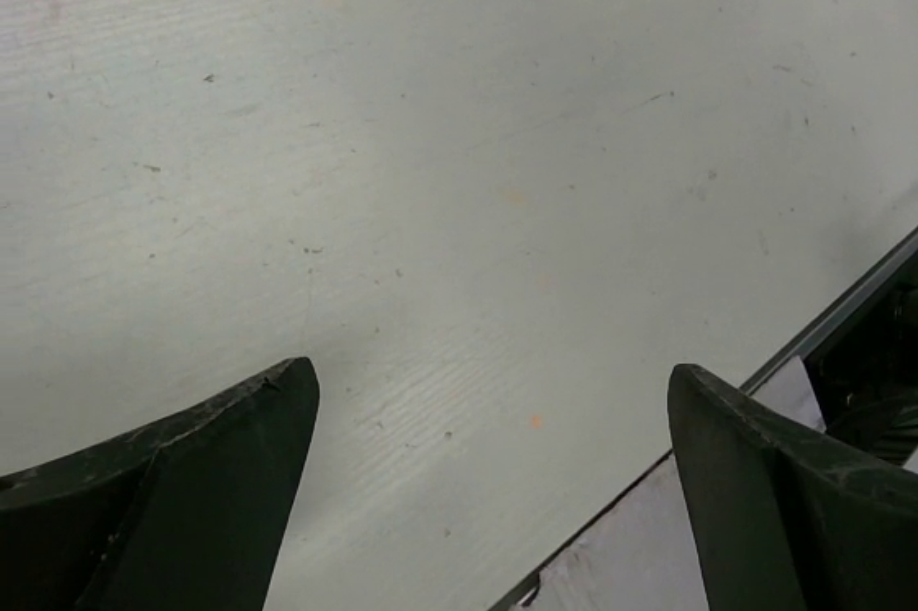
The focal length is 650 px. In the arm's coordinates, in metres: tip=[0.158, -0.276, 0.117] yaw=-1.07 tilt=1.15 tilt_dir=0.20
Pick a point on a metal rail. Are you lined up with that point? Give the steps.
Metal rail: at (869, 282)
Spot straight below the gripper: (347, 391)
Offset right in the image ≈ 0.334 m
Offset up in the image ≈ 0.077 m
Image right, in the arm's axes = (cos(yaw), sin(yaw)) = (cos(-1.07), sin(-1.07)) = (0.480, -0.877)
Image up, in the arm's axes = (-sin(yaw), cos(yaw)) = (0.877, 0.480)
Move = offset right × image right + offset up × image up = 0.334 × (0.480, -0.877) + 0.077 × (0.877, 0.480) = (0.228, -0.256) m
Goal = tip + move = (0.158, -0.276) + (0.228, -0.256) = (0.386, -0.532) m
Distance to move = √(0.228² + (-0.256)²) = 0.343 m
Lined up (within 0.02 m)? 0.343 ≥ 0.02, so no
